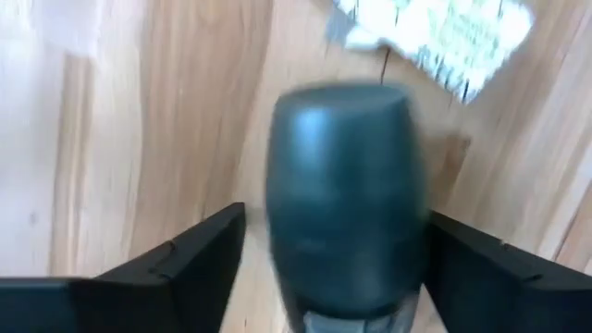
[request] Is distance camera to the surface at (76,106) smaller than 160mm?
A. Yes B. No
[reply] A
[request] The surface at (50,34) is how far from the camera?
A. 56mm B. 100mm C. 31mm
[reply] B
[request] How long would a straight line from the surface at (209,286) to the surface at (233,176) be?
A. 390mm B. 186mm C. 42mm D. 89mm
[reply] C
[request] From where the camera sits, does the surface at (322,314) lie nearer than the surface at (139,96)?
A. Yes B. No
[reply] A
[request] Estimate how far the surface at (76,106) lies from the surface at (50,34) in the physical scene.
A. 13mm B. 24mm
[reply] B
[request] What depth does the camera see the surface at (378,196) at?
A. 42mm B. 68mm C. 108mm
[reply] B
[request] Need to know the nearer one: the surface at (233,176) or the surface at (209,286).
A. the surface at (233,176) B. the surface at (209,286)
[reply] B
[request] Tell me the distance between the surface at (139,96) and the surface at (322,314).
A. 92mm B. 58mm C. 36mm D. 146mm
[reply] A
